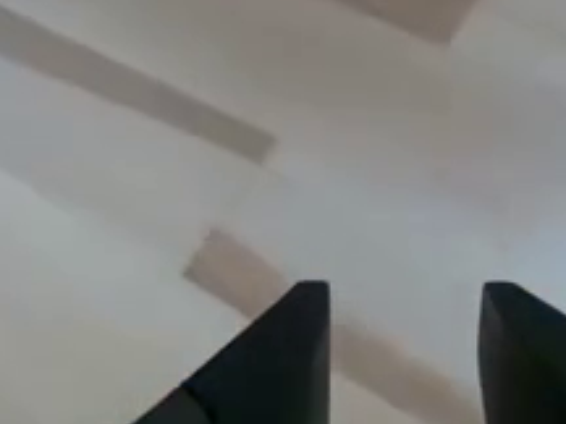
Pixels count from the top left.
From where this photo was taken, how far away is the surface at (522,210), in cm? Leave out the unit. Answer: 19.6
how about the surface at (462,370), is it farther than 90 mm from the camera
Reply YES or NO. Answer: YES
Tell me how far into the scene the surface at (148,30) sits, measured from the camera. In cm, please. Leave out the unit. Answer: 24.9
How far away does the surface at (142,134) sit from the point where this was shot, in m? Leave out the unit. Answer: 0.234
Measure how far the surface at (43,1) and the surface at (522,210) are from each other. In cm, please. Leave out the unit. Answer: 16.1
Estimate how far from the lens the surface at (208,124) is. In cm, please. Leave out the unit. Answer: 22.9
